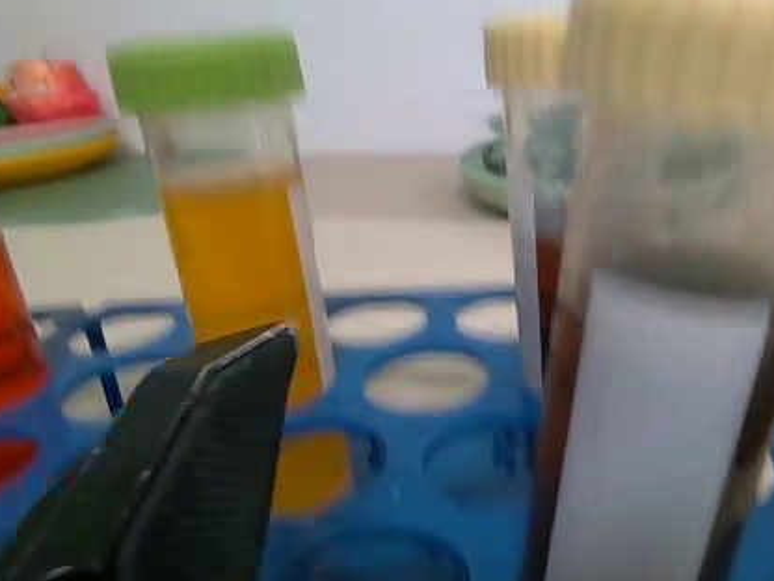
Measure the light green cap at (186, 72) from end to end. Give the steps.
Physical size ≈ 3.3 cm
Opposite edges: (113, 78), (299, 65)
Size in pixels = √((299 - 113)² + (78 - 65)²) = 186 px
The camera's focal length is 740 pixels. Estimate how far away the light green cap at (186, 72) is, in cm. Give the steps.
Depth = focal length × physical size / size in pixels = 740 × 3.3 / 186 = 13.1 cm
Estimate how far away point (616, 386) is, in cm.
8.3
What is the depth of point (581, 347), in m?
0.085
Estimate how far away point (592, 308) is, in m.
0.083
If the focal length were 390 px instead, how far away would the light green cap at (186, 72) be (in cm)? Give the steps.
Depth = focal length × physical size / size in pixels = 390 × 3.3 / 186 = 6.9 cm
